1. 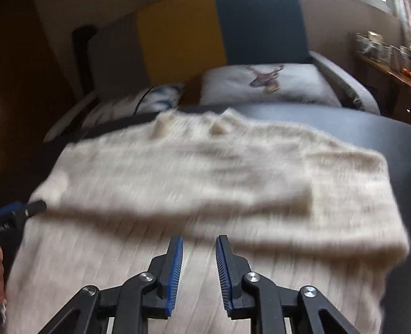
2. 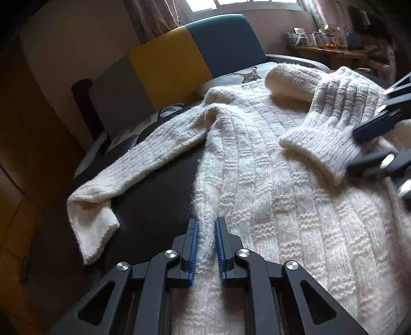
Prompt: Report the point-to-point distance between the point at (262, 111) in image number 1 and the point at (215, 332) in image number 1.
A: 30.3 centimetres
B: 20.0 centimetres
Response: A

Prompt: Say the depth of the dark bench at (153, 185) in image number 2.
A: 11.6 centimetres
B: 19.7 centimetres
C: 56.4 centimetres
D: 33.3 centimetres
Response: B

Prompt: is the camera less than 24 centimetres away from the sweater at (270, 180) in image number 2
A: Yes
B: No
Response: A

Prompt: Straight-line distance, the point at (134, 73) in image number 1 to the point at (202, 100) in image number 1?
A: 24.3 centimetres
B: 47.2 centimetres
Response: B

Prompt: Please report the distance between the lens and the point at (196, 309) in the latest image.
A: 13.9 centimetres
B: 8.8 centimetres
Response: B

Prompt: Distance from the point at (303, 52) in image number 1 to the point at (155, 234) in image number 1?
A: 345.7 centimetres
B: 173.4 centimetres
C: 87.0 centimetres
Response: C

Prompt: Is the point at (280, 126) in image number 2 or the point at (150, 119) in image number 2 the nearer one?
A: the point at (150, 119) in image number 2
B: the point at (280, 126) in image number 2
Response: B

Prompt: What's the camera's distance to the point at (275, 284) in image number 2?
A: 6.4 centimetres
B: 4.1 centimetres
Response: A

